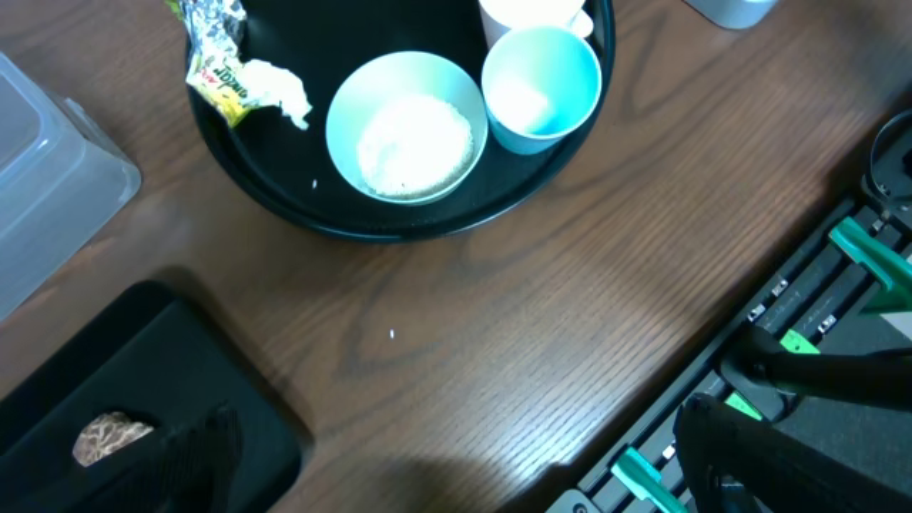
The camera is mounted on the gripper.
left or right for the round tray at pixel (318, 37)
Left.

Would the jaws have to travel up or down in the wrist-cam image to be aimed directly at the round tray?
Up.

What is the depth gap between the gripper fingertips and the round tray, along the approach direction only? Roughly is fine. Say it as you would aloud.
Thirty-eight centimetres.

